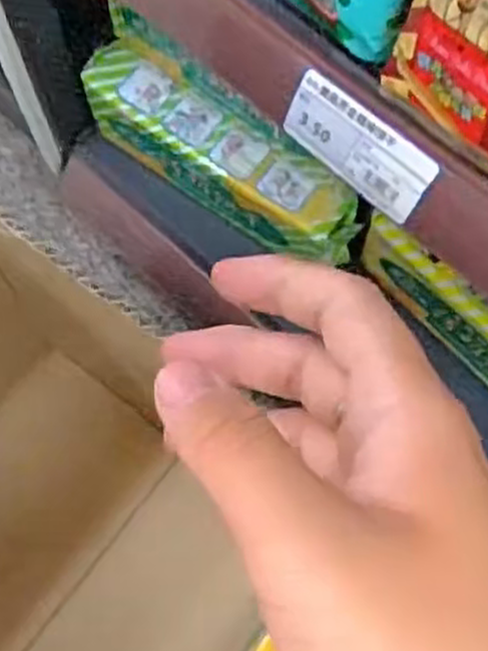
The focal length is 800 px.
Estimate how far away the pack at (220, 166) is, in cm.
61.1
